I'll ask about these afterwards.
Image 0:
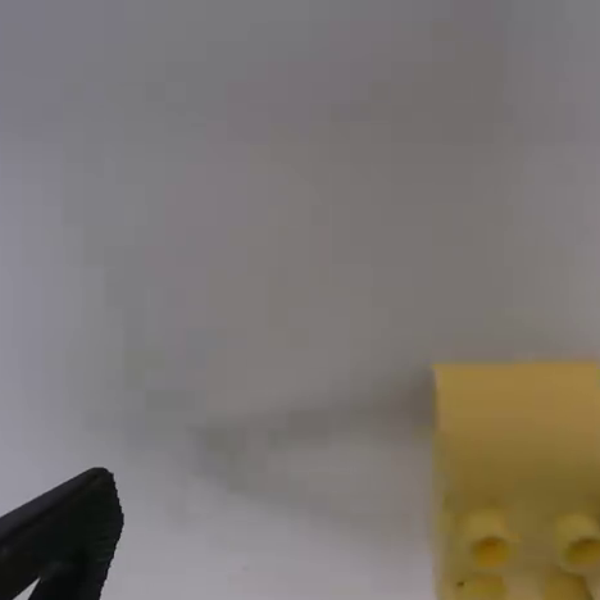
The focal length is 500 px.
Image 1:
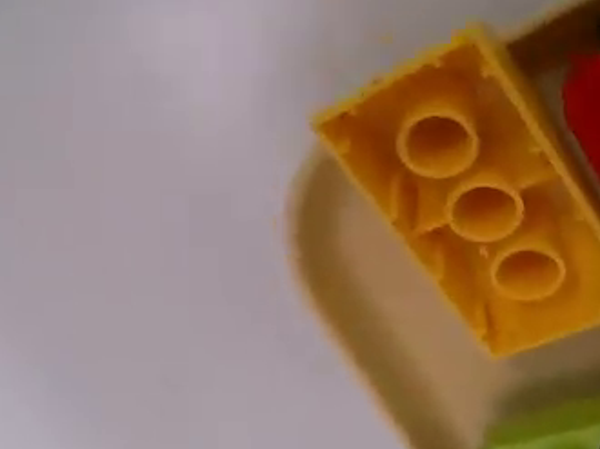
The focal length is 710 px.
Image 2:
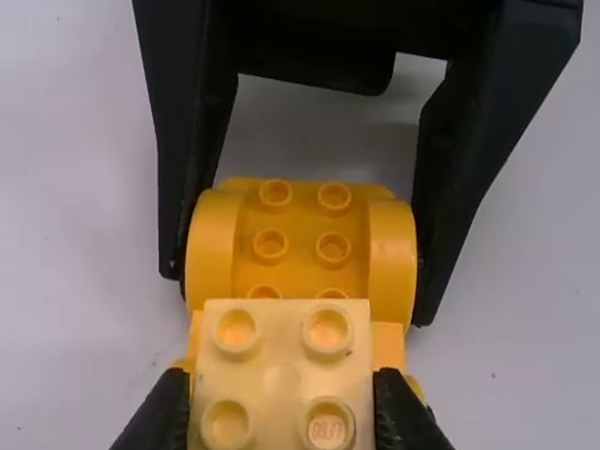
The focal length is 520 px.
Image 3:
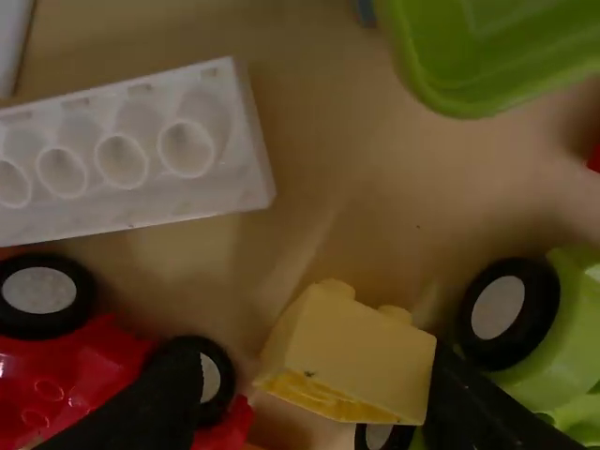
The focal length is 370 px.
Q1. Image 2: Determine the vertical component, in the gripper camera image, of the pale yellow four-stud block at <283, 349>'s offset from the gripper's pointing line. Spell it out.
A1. Nine millimetres up.

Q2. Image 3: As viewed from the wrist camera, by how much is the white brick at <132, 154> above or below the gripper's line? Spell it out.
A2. Fifty-one millimetres up.

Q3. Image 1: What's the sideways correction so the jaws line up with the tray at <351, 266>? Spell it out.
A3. Twenty millimetres to the right.

